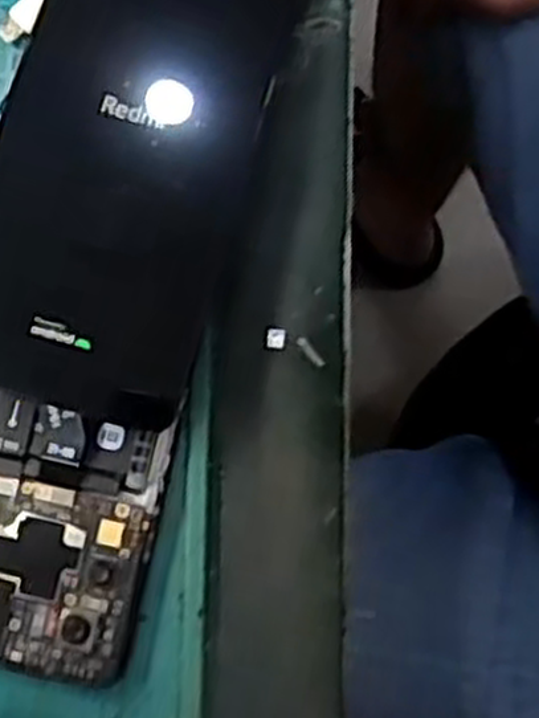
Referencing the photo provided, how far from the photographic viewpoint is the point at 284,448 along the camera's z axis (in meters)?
0.296

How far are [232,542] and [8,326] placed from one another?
8.7 cm

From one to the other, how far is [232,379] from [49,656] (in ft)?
0.294

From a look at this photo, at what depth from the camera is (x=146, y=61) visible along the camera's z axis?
0.302 meters

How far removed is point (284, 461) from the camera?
0.968 feet

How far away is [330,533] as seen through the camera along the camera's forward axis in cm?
29.5

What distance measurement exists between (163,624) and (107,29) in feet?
0.567

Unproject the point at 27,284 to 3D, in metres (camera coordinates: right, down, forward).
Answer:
(-0.068, -0.021, 0.283)

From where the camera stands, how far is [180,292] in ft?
0.973

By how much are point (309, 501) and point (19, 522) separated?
8.1 centimetres

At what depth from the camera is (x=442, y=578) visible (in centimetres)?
53.4

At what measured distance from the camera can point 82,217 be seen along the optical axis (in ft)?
0.967

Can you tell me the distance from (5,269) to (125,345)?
0.130ft

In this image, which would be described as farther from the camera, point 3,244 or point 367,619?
point 367,619

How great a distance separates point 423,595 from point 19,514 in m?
0.296

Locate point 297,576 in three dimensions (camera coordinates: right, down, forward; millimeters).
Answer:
(7, 60, 293)

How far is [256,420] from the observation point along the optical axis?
29.6cm

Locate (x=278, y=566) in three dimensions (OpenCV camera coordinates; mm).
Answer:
(2, 57, 293)

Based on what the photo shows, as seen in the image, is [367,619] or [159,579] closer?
[159,579]

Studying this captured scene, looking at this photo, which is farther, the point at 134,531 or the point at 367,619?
the point at 367,619

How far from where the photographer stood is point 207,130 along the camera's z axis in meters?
0.306
